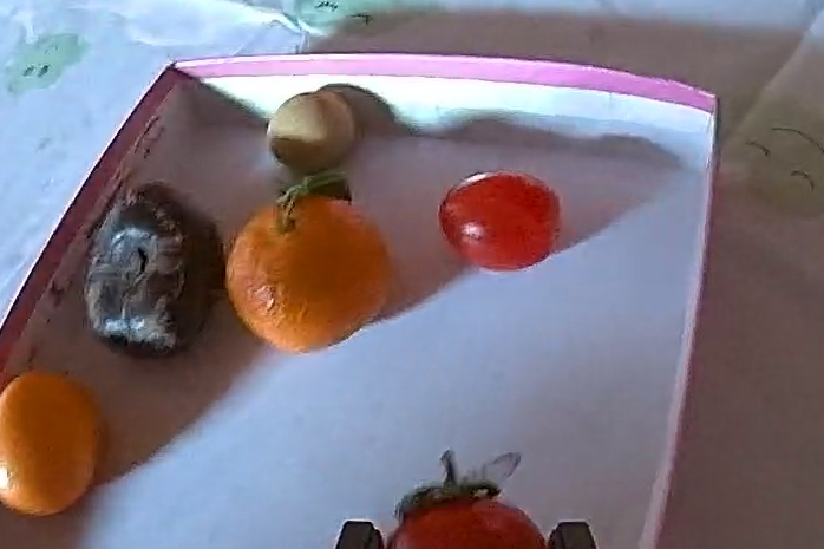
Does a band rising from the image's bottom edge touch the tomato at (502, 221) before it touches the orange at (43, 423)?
no
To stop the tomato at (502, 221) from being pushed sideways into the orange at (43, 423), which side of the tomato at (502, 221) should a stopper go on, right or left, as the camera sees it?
left
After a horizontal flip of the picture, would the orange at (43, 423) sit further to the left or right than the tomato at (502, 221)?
right
